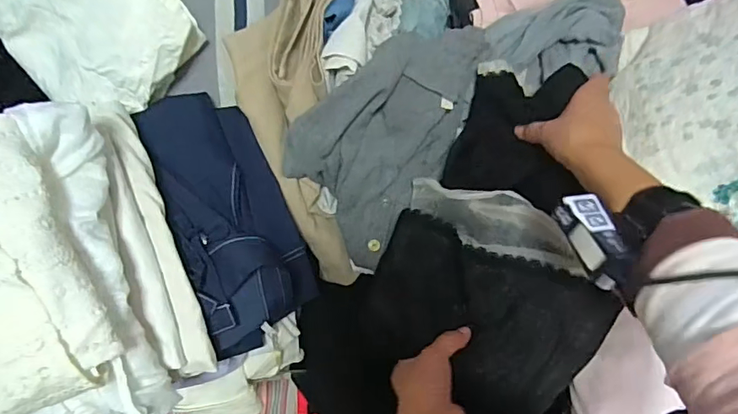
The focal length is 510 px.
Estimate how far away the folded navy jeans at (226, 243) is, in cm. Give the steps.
Edges: (166, 96), (259, 348)
Real span ≈ 26.5 cm
Span in the image = √((259 - 166)² + (348 - 96)²) = 269 px
Depth = focal length × real span / span in the image = 510 × 26.5 / 269 = 50.2 cm
